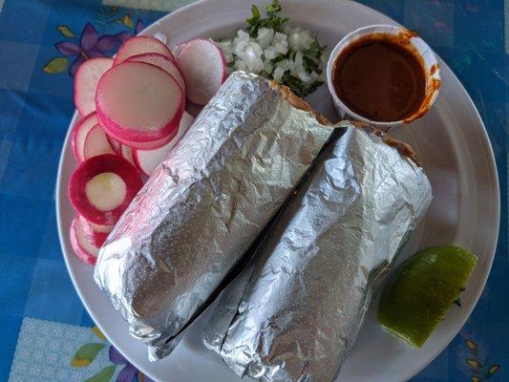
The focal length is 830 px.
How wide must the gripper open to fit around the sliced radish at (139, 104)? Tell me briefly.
Looks like 4.4 cm.
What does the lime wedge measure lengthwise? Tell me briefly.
Best guess, 5.7 cm.
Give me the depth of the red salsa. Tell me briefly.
Its depth is about 46.5 cm.
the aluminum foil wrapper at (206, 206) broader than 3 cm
yes
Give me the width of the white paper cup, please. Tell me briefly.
I'd say 6.2 cm.
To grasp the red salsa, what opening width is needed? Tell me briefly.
5.4 cm wide.
